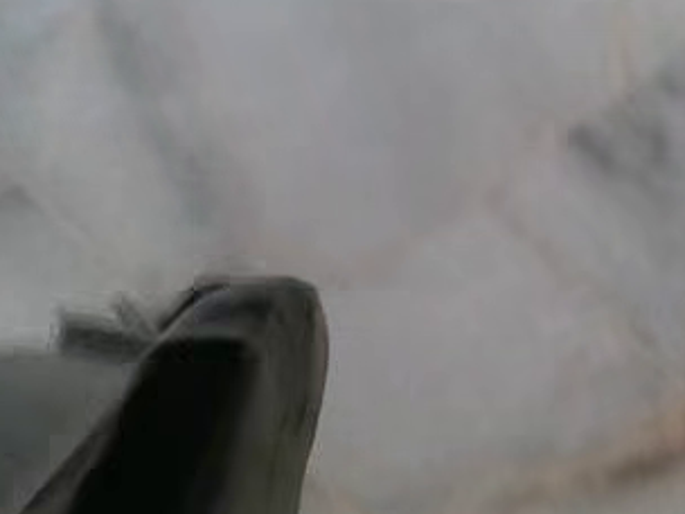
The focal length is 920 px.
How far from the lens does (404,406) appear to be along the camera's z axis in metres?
0.655

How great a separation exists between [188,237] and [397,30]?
0.665 ft

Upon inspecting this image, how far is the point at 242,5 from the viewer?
0.615 metres

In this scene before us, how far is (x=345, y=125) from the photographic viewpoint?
2.049ft

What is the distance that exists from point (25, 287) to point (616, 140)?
1.387 ft

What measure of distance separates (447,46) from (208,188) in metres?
0.191

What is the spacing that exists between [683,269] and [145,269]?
38.2 cm

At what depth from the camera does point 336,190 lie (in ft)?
2.072

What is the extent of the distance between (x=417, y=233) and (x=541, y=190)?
92 mm

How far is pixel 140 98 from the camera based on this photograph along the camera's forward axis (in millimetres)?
625

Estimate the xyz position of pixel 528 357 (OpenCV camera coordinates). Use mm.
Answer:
(133, 72, 648)

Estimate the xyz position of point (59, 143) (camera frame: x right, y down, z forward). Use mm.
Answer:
(-193, -78, 631)

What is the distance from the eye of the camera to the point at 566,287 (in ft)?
2.097

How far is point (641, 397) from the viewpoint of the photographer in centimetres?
65.2

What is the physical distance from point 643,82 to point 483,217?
0.146 m

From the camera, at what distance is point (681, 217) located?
631 mm

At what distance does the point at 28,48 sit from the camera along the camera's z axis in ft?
2.046

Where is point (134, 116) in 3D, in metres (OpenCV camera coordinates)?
(-0.142, -0.096, 0.627)
